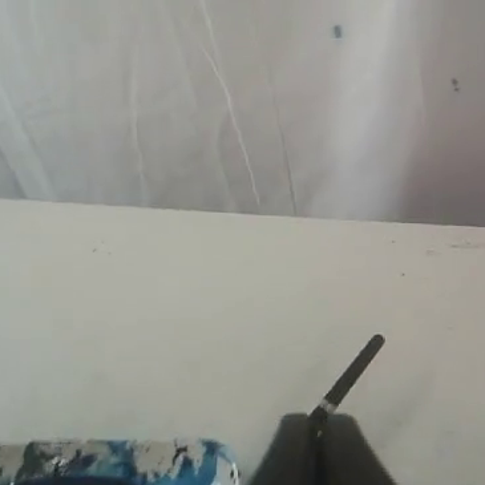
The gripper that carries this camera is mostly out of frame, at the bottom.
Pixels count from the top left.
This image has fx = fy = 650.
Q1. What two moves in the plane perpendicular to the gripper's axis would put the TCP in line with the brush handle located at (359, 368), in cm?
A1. Right: 3.3 cm, then down: 10.4 cm.

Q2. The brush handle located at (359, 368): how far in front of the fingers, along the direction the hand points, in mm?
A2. 243 mm.

